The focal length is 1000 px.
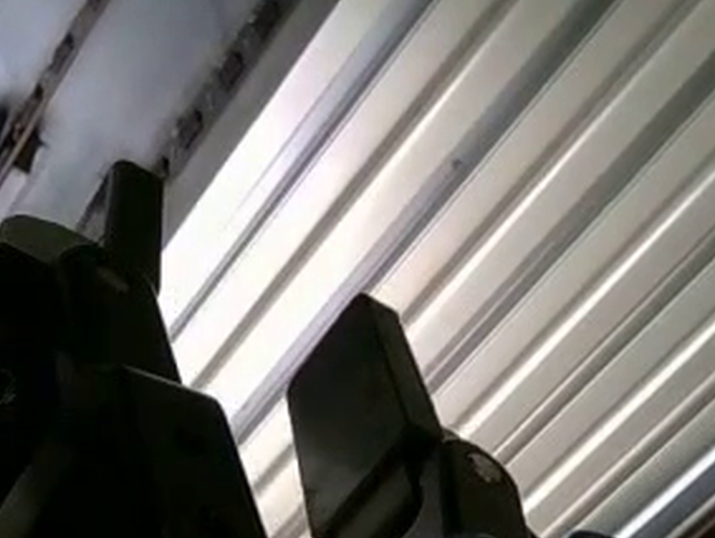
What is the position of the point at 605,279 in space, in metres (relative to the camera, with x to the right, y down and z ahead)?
(0.072, 0.003, 0.311)

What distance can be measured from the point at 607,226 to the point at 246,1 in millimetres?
124

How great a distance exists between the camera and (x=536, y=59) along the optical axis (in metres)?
0.275

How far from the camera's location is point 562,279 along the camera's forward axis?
1.011 ft

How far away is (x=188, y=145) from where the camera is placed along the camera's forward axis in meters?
0.261

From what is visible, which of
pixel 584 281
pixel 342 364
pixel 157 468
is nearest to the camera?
pixel 157 468

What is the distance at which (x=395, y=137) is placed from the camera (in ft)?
0.913

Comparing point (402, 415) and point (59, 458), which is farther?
point (402, 415)

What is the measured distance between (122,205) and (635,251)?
20.4 centimetres

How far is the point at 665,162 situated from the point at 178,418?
23.2 centimetres

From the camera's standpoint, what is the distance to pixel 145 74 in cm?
25.1

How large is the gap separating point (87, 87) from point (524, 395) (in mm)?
167

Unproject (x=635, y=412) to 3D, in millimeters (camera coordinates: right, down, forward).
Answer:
(88, 47, 336)

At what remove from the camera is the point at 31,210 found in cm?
26.1

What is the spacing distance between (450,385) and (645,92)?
102mm

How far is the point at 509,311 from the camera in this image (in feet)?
1.018

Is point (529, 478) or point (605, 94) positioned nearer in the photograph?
point (605, 94)

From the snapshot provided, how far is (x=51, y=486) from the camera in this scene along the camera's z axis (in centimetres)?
9.1

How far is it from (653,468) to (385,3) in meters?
0.184

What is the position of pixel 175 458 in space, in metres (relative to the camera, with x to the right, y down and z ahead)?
(-0.016, 0.016, 0.085)

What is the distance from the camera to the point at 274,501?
32.9 centimetres

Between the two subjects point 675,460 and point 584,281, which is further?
point 675,460

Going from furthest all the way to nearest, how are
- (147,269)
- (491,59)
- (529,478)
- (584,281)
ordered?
(529,478) → (584,281) → (491,59) → (147,269)
